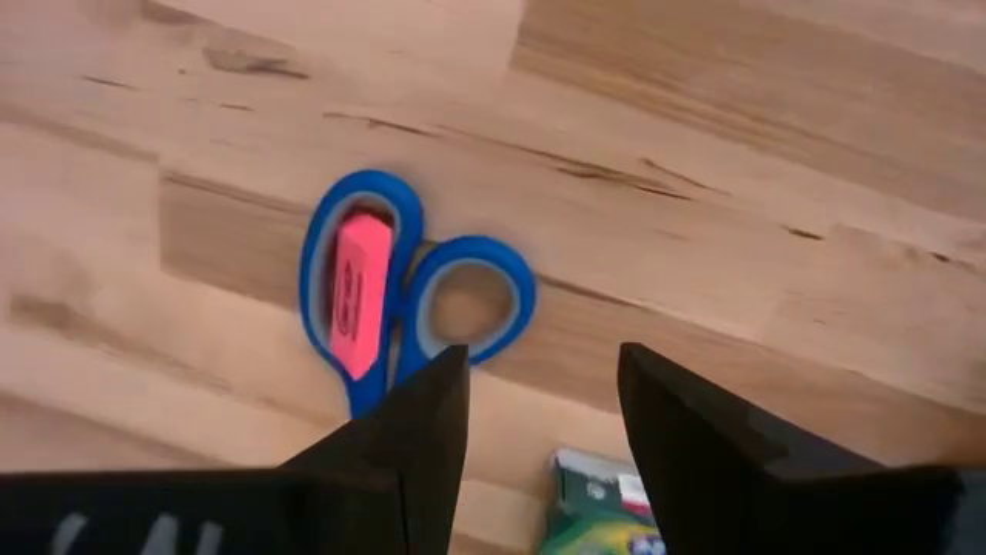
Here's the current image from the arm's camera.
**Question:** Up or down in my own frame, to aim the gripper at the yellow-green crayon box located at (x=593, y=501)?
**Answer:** down

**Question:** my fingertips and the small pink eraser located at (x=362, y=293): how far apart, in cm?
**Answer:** roughly 7.5 centimeters

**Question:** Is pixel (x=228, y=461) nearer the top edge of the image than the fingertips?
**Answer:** no

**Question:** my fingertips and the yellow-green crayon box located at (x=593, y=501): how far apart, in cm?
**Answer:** roughly 10.4 centimeters

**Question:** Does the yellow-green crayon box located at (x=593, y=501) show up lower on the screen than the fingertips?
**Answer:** yes

